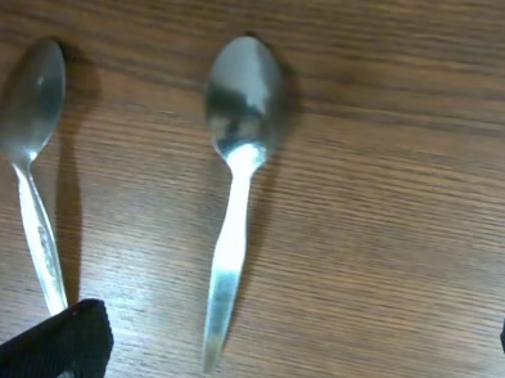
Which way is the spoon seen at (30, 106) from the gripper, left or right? left
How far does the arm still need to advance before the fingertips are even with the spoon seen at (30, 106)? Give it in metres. approximately 0.065 m
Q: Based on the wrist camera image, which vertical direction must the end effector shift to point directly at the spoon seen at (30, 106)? up
